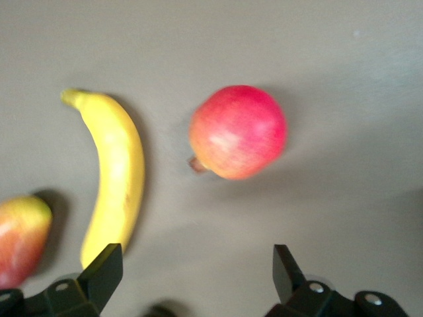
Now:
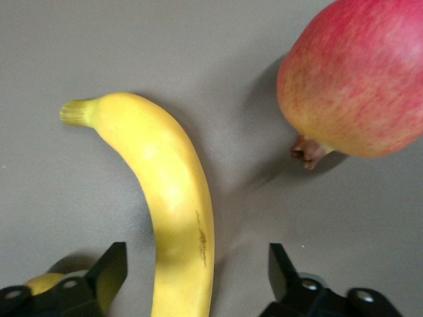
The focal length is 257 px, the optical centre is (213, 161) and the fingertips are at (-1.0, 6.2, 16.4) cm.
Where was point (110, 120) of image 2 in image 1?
[89, 110]
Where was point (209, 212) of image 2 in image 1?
[138, 184]
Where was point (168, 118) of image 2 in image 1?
[126, 120]
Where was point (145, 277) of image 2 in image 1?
[88, 212]
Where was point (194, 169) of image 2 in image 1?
[133, 157]
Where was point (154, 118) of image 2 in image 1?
[117, 119]
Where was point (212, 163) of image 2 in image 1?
[152, 153]
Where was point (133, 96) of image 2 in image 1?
[109, 100]
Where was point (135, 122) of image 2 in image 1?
[104, 118]
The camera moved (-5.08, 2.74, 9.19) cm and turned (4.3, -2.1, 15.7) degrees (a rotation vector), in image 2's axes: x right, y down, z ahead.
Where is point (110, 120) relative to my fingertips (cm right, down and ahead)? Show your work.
Same point in image 1: (89, 110)
Lens distortion: small
Without the rotation = (89, 110) rotated by (-4.3, 2.1, -15.7) degrees = (95, 163)
Disparity in y = 163 - 120 = 43 px
Pixels from centre = 163 - 161 = 2 px
Depth = (focal length · move down - pixels from centre · move ahead) / disparity = (257 · 2.74 - 2 · 9.19) / 43 = (704.18 - 18.38) / 43 = 685.8 / 43 = 15.9 cm
Right of the camera = (x - centre x) · depth / focal length = (110 - 213) · 15.9 / 257 = -6.4 cm
Down from the camera = (y - centre y) · depth / focal length = (120 - 161) · 15.9 / 257 = -2.5 cm
From the fingertips = (right, down, depth) - fingertips = (-6.4, -2.5, 15.9) - (-1.0, 6.2, 16.4) = (-5.4, -8.7, -0.5) cm
Would the fingertips close on that exact spot? no
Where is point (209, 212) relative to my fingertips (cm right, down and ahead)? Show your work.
Same point in image 1: (138, 184)
Lens distortion: small
Without the rotation = (138, 184) rotated by (-4.3, 2.1, -15.7) degrees = (159, 221)
Disparity in x = 159 - 209 = -50 px
Pixels from centre = 159 - 213 = -54 px
Depth = (focal length · move right - pixels from centre · move ahead) / disparity = (257 · (-5.08) - (-54) · 9.19) / (-50) = (-1305.56 - (-496.26)) / (-50) = -809.3 / (-50) = 16.2 cm
Right of the camera = (x - centre x) · depth / focal length = (209 - 213) · 16.2 / 257 = -0.3 cm
Down from the camera = (y - centre y) · depth / focal length = (212 - 161) · 16.2 / 257 = 3.2 cm
From the fingertips = (right, down, depth) - fingertips = (-0.3, 3.2, 16.2) - (-1.0, 6.2, 16.4) = (0.7, -3.0, -0.2) cm
Would the fingertips close on that exact spot? no
